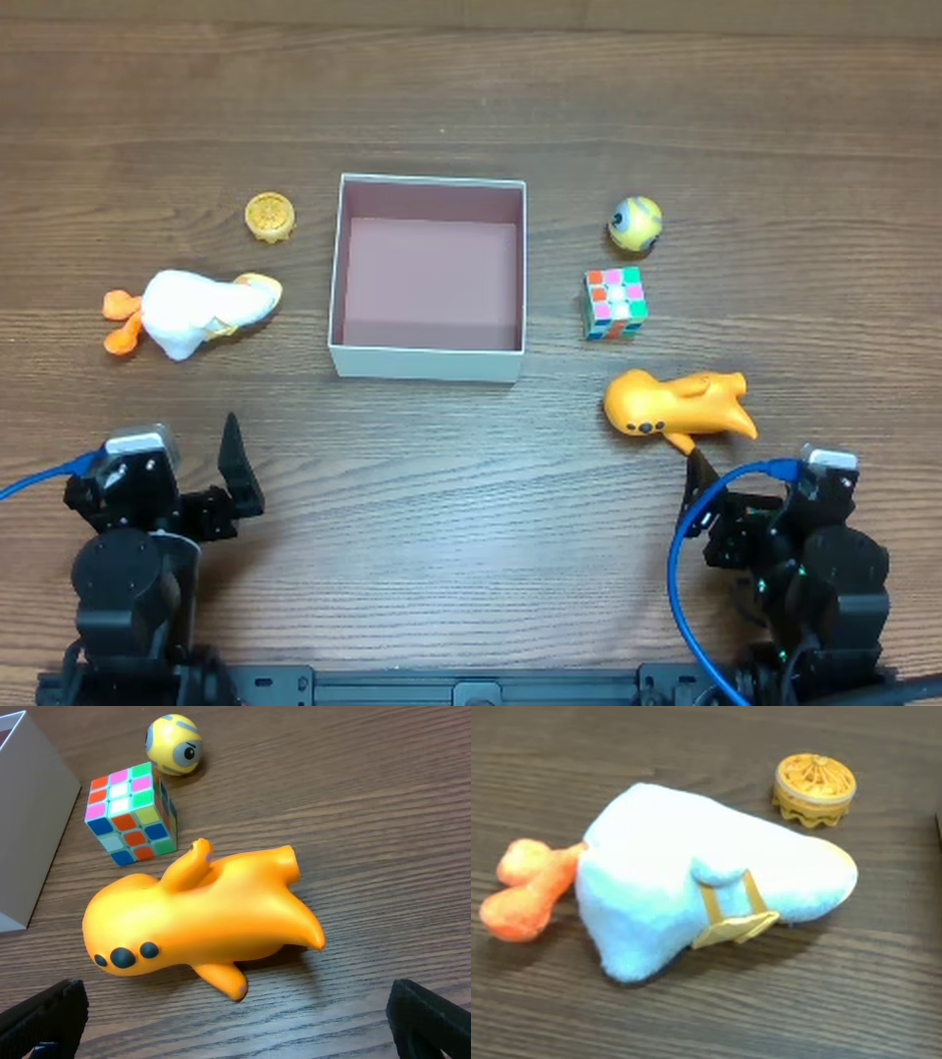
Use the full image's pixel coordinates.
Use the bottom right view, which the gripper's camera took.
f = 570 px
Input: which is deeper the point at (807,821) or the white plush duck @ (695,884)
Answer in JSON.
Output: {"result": "point at (807,821)"}
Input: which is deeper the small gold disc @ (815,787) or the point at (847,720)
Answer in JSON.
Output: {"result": "point at (847,720)"}
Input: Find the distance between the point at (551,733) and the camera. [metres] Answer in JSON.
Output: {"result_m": 0.417}
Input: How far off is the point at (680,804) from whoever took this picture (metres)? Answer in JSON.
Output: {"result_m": 0.257}
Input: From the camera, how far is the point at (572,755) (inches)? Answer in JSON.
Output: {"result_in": 15.6}
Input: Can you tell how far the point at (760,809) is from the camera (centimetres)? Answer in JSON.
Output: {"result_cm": 37.0}
